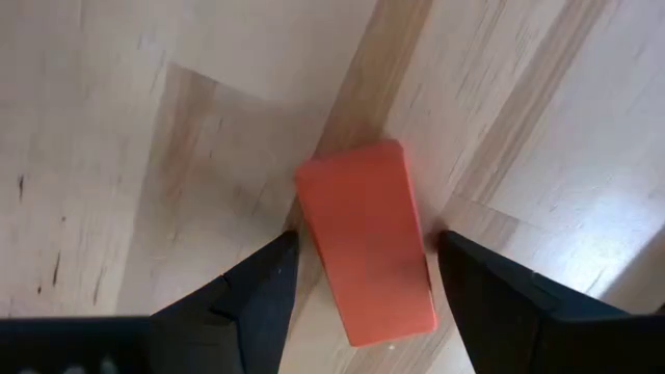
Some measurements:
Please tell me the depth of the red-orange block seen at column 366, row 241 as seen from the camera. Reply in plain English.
The depth is 9.2 centimetres.
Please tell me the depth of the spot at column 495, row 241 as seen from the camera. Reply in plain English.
The depth is 10.9 centimetres.
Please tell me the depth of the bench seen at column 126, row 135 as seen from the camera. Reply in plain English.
The depth is 9.2 centimetres.
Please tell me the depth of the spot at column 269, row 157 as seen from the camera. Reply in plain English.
The depth is 9.6 centimetres.
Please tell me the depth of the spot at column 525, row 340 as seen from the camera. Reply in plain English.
The depth is 6.3 centimetres.
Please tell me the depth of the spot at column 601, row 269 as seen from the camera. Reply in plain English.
The depth is 11.5 centimetres.
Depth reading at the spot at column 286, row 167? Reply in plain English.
The camera is 9.7 centimetres from the spot at column 286, row 167.
